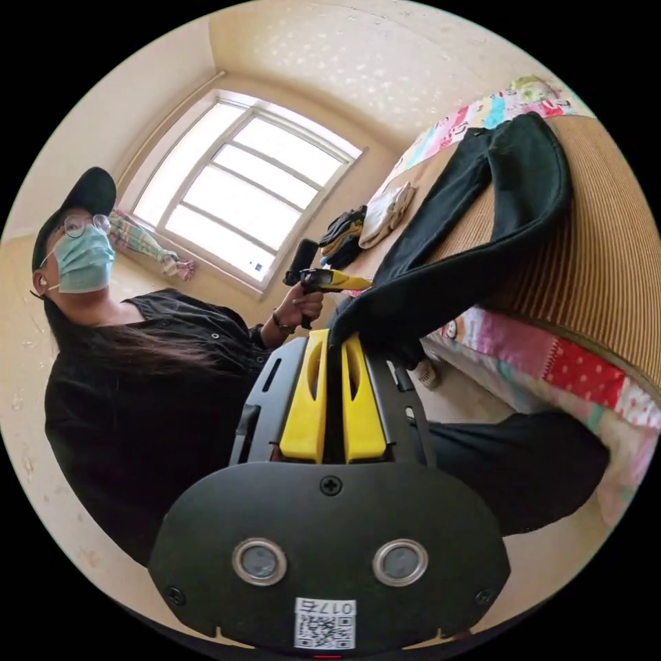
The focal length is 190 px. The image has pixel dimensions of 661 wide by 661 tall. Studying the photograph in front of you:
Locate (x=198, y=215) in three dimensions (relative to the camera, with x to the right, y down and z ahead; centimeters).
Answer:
(-133.0, -123.4, 145.8)

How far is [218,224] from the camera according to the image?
5.079ft

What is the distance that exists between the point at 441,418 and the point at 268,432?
1.014 m

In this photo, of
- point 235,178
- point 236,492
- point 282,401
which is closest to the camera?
point 236,492

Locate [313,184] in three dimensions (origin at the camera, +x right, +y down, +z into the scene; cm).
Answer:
(-16.4, -155.7, 159.6)

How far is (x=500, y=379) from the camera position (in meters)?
0.225

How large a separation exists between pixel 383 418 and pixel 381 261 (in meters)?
0.628

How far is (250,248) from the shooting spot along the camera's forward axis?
1.720m

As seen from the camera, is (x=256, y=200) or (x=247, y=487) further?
(x=256, y=200)

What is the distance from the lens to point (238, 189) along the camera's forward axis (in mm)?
1471

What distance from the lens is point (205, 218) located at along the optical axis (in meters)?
1.489

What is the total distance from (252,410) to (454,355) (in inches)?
15.18

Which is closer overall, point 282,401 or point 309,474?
point 309,474

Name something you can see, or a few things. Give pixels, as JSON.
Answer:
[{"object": "person", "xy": [138, 385]}, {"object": "pants", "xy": [523, 172]}, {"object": "window", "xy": [234, 193]}]

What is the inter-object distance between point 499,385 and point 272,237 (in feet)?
6.695

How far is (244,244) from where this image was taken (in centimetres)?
169.0

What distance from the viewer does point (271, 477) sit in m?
0.046

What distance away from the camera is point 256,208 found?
1.599m
